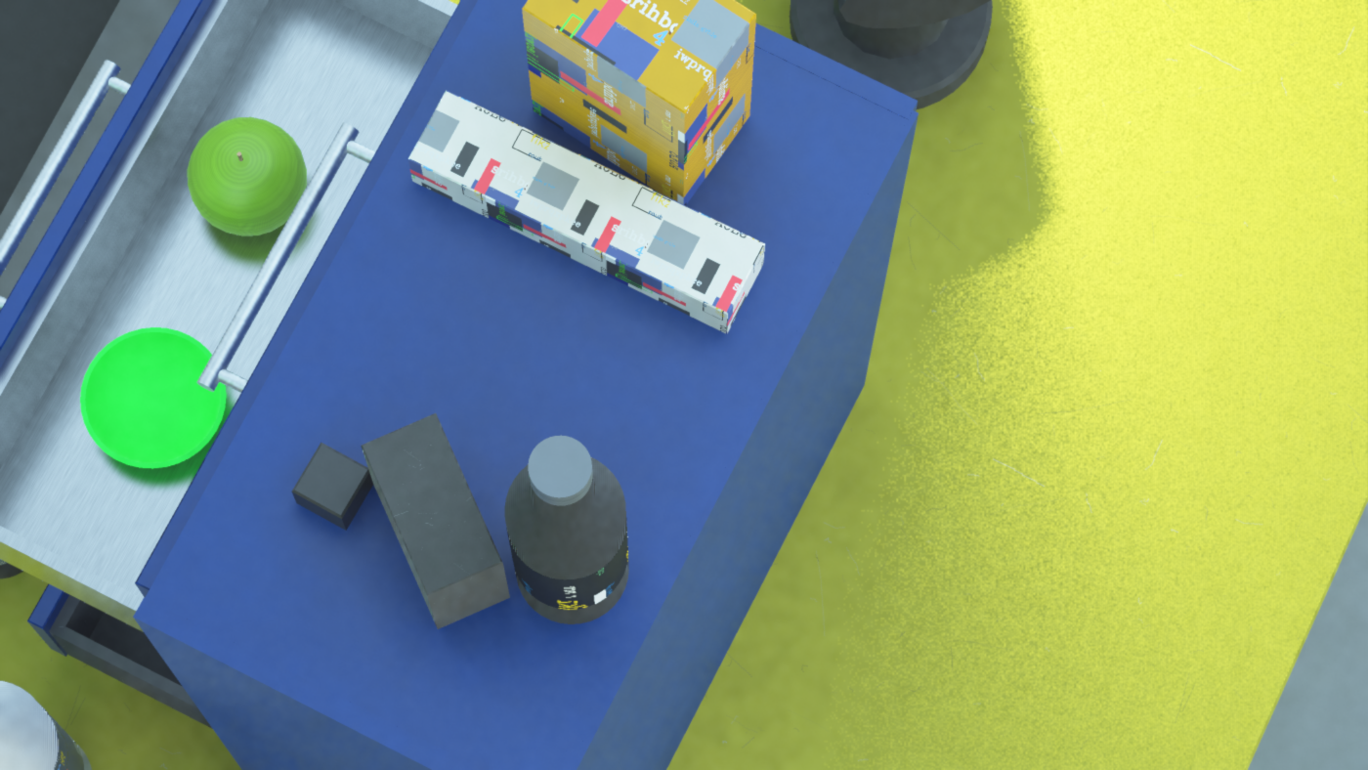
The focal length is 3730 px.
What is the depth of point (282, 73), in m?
2.280
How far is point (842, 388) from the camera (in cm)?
243.3
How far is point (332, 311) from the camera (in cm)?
200.7
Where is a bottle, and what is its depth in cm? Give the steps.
Position in the image: (568, 533)
Endpoints: (509, 533), (627, 526)
Size in the image = √((627 − 509)² + (533 − 526)²) = 118 px
Physical size ≈ 5.8 cm
Depth = focal length × physical size ÷ size in the image = 3730 × 5.8 ÷ 118 = 183.3 cm
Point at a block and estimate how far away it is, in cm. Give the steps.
Position in the image: (333, 486)
Endpoints: (305, 470), (361, 502)
Size in the image = √((361 − 305)² + (502 − 470)²) = 64 px
Physical size ≈ 3.4 cm
Depth = focal length × physical size ÷ size in the image = 3730 × 3.4 ÷ 64 = 198.2 cm
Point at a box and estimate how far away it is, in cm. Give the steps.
Position in the image: (437, 521)
Endpoints: (398, 537), (476, 503)
Size in the image = √((476 − 398)² + (537 − 503)²) = 85 px
Physical size ≈ 4.3 cm
Depth = focal length × physical size ÷ size in the image = 3730 × 4.3 ÷ 85 = 188.7 cm
